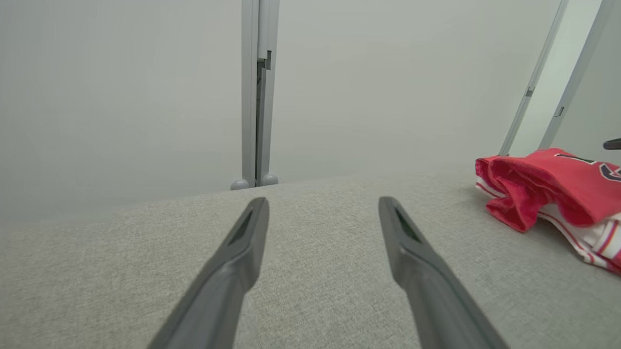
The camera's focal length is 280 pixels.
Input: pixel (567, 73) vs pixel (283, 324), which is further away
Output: pixel (567, 73)
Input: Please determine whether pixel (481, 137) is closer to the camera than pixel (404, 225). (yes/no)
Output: no
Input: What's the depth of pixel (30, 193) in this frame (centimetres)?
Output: 43.1 cm
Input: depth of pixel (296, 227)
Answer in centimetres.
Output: 25.5 cm
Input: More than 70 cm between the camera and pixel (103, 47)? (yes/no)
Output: no
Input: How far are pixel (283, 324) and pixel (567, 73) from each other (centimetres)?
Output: 105.0 cm
